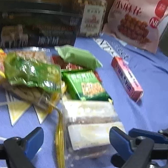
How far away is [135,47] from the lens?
1.706 feet

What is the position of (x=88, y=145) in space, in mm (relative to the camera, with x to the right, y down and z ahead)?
(5, 61, 146)

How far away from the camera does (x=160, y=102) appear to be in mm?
308

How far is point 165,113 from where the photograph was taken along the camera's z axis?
11.22 inches

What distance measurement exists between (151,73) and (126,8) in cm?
24.4

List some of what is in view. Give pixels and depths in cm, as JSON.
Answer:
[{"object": "crinkled green bag", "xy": [33, 73], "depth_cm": 20.5}, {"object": "pink snack bag", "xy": [138, 16], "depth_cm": 47.4}, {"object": "black box", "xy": [33, 26], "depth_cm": 28.9}, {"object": "pale green bar", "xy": [78, 56], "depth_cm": 28.8}, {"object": "nut jar", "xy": [91, 15], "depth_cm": 42.4}, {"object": "pink box", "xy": [126, 78], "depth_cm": 29.9}]

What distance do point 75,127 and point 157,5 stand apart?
1.685 ft

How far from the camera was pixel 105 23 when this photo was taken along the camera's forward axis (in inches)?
21.95

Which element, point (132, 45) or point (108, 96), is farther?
point (132, 45)

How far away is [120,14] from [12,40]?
0.38 meters

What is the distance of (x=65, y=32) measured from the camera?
34.2 centimetres

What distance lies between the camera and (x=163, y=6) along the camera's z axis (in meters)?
0.46

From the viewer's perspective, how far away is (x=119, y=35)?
537 mm

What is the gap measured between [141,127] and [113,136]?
133 mm

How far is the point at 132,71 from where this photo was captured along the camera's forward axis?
1.191 feet

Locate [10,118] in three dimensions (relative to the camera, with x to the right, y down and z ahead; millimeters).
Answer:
(-87, 40, 168)

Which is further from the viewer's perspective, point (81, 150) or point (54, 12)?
point (54, 12)

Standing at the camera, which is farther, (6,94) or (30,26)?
(30,26)
